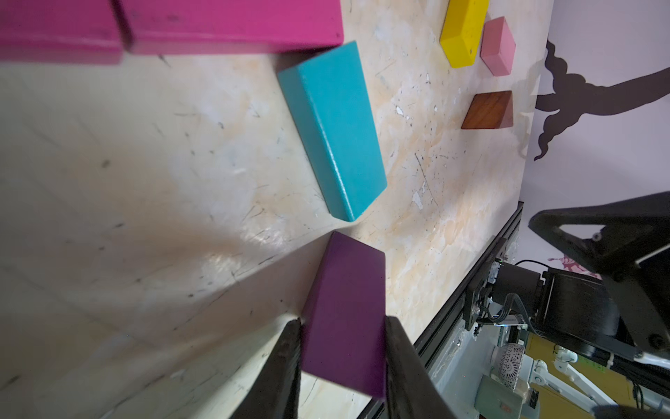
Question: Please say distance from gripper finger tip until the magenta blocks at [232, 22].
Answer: about 10.2 cm

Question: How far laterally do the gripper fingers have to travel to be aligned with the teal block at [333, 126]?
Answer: left by 0.1 cm

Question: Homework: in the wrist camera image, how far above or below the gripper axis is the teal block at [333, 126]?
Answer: up by 7.2 cm

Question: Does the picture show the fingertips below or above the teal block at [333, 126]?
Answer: below

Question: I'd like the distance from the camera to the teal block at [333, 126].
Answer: about 8.5 cm

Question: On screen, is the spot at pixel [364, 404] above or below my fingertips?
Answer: below

